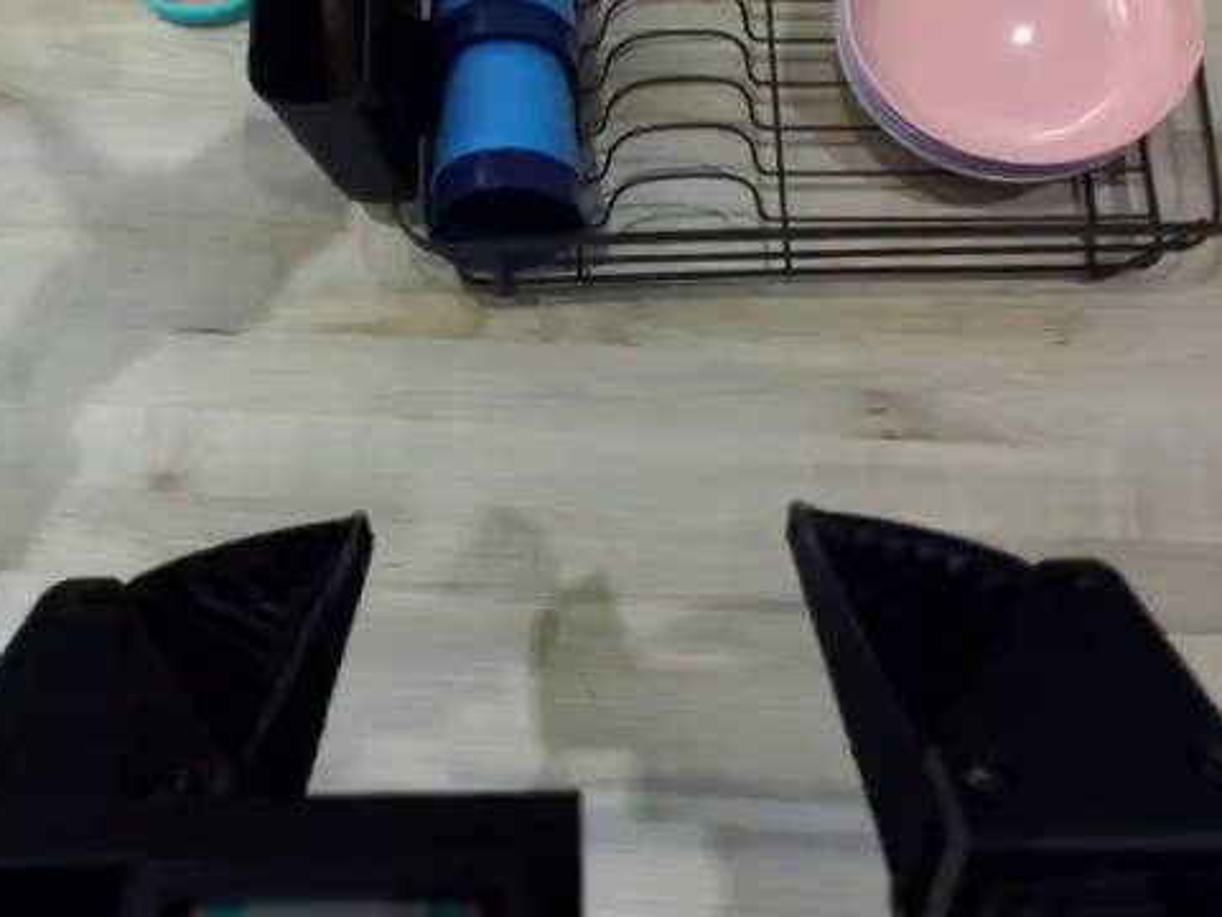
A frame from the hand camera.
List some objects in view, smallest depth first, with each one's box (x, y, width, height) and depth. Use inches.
- blue cup: [430, 41, 153, 201]; 16.6 in
- black utensil holder: [249, 0, 181, 204]; 17.1 in
- pink bowl: [838, 0, 366, 166]; 19.1 in

